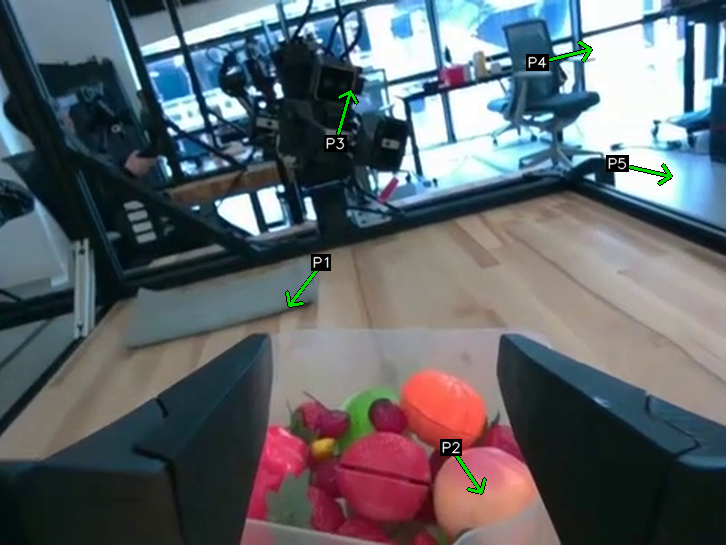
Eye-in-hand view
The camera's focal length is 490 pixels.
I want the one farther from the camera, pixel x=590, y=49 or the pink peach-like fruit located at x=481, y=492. Pixel x=590, y=49
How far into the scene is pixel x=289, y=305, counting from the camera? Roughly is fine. Roughly 588 millimeters
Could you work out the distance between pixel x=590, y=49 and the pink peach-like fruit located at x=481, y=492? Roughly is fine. Roughly 4228 millimeters
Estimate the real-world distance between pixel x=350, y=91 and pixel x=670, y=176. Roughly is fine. Roughly 3318 millimeters
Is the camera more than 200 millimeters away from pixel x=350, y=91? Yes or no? Yes
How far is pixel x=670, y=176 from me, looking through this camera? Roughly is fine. Roughly 3189 millimeters
